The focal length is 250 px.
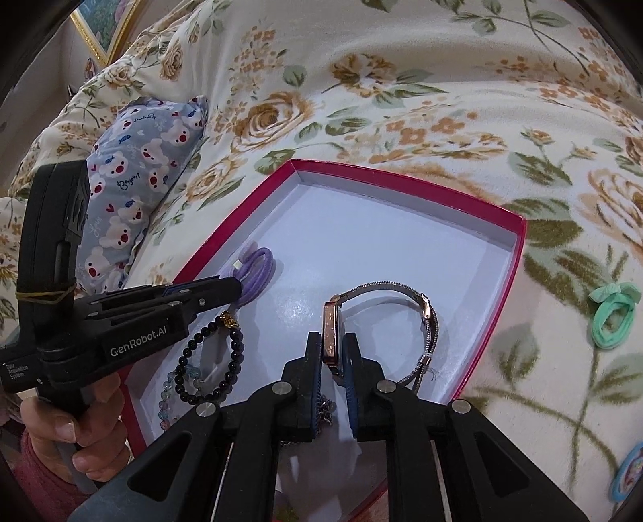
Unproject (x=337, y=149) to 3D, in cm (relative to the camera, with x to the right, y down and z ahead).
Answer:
(1.4, -15.8, 28.1)

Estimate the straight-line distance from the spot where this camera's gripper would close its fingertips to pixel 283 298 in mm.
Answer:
58

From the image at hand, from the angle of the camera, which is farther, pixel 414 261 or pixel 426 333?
pixel 414 261

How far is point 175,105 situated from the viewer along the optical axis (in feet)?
1.456

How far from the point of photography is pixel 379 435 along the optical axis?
6.4cm

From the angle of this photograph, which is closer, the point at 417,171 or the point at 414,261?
the point at 414,261

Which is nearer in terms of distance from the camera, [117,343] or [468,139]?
[117,343]

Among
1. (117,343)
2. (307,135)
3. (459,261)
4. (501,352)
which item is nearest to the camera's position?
(117,343)

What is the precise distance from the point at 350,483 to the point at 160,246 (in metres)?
0.434

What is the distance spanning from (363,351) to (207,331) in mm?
122

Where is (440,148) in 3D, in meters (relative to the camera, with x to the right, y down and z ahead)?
(0.115, -0.128, 0.206)

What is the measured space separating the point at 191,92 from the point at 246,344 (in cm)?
67.9

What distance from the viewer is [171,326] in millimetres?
98

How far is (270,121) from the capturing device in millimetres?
383

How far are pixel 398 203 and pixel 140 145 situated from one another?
58.0 centimetres

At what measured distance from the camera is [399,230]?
16.7 cm

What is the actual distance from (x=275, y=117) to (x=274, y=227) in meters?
0.293

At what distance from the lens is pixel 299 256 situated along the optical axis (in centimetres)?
18.9

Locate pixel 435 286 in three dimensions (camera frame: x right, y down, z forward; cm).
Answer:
(6.5, 0.6, 13.6)

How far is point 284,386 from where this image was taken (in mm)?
75

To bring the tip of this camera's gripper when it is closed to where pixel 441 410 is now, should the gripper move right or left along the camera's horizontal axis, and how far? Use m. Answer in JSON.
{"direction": "right", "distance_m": 0.037}

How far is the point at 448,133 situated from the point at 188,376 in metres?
0.335

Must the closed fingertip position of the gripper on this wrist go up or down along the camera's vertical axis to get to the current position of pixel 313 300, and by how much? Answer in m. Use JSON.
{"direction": "up", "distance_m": 0.020}

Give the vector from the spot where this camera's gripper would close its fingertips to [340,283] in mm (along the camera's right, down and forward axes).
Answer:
(9, -31, 33)

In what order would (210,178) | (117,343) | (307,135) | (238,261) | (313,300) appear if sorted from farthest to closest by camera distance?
(210,178) > (307,135) > (238,261) > (313,300) > (117,343)

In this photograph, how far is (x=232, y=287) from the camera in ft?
0.559

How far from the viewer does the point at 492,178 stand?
16.1 cm
